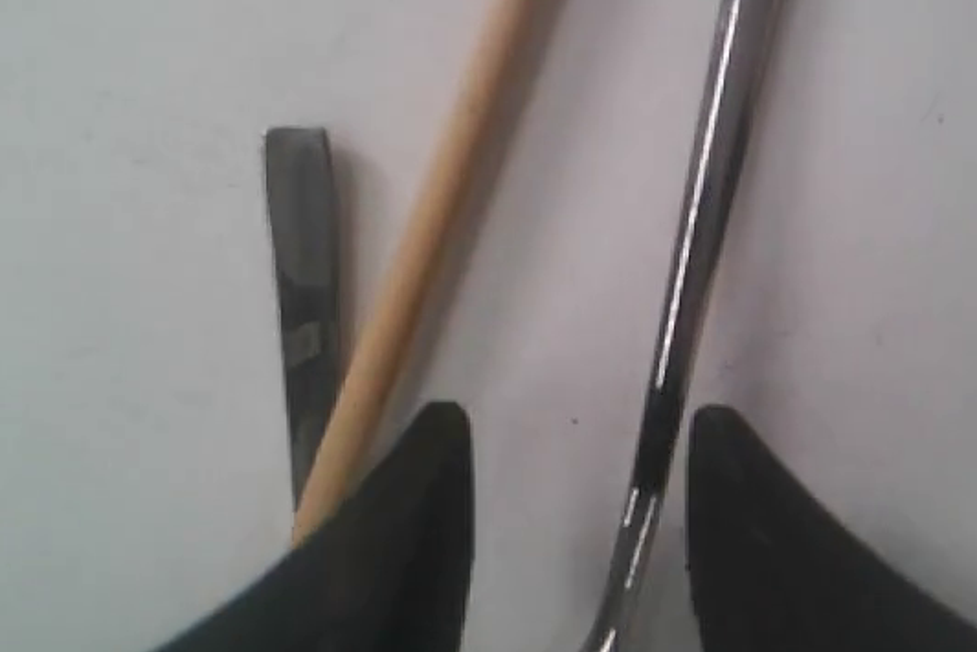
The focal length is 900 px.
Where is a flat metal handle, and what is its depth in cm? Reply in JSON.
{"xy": [300, 283], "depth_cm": 14.1}
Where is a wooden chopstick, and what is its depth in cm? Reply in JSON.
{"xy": [450, 173], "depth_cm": 13.9}
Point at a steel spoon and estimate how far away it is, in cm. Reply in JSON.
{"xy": [702, 228], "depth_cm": 13.8}
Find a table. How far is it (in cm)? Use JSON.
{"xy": [948, 247], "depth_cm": 13.6}
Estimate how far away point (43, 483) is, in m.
0.144
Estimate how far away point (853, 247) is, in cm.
13.7
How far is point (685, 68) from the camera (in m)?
0.138
